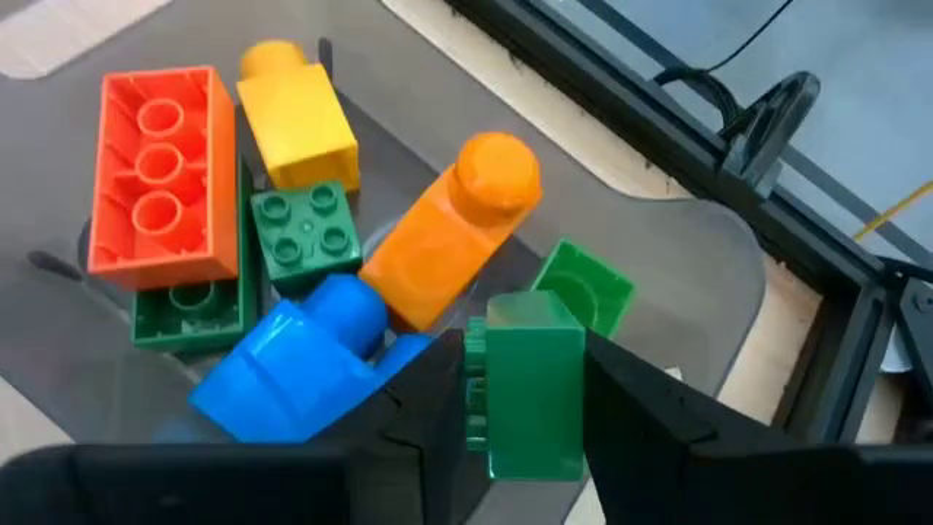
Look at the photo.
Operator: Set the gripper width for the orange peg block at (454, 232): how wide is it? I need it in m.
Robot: The orange peg block at (454, 232): about 0.031 m.
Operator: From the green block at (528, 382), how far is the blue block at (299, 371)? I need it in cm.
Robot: About 7.5 cm apart.
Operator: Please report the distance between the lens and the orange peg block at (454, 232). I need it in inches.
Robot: I'd say 6.1 in.
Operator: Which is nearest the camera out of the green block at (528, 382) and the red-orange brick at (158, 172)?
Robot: It's the green block.
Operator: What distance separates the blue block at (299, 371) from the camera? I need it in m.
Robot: Close to 0.135 m.
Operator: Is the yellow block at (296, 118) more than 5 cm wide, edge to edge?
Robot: nope
